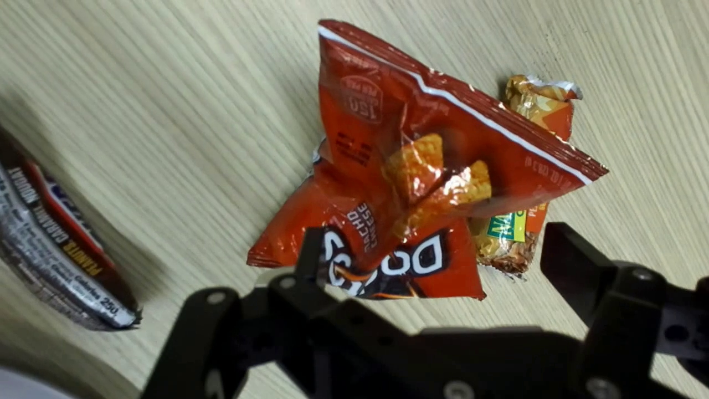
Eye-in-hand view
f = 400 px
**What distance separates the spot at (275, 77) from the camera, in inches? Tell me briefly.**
Close to 8.6 in.

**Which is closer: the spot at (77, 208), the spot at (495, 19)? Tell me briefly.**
It looks like the spot at (77, 208) is nearer.

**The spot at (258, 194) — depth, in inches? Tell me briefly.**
Maybe 8.9 in.

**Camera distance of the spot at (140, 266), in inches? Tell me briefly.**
It's about 8.6 in away.

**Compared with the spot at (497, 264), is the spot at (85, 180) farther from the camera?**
No.

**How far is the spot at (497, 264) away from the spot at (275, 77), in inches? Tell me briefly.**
It's about 6.6 in.

